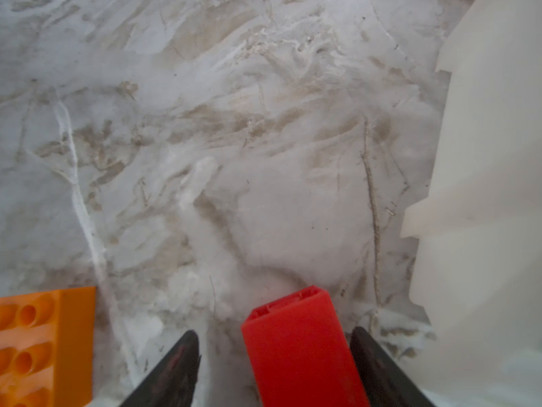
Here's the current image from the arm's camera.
Input: How much deeper does the spot at pixel (352, 191) sit in the image than the spot at pixel (264, 336), in centimeters? Reply in plain English.
Output: The additional distance from the camera to the spot at pixel (352, 191), beyond the spot at pixel (264, 336), is 4.1 cm.
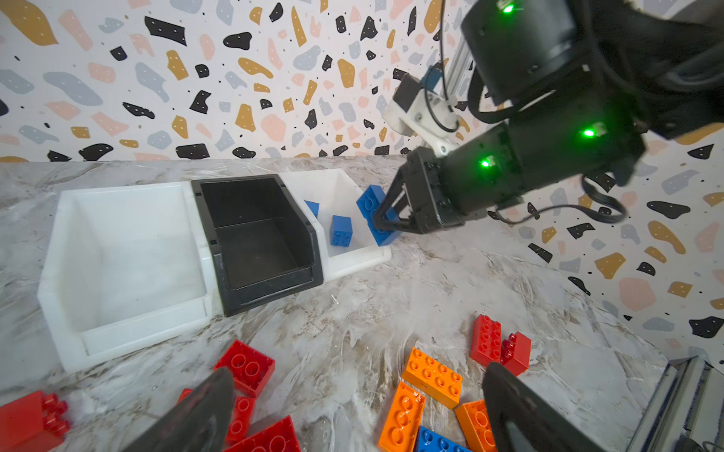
Input: How much deeper does the spot at pixel (471, 406) sit in the image than the spot at pixel (434, 215), in centimeters? Reply in plain English.
Output: The additional distance from the camera to the spot at pixel (471, 406), beyond the spot at pixel (434, 215), is 7.1 cm.
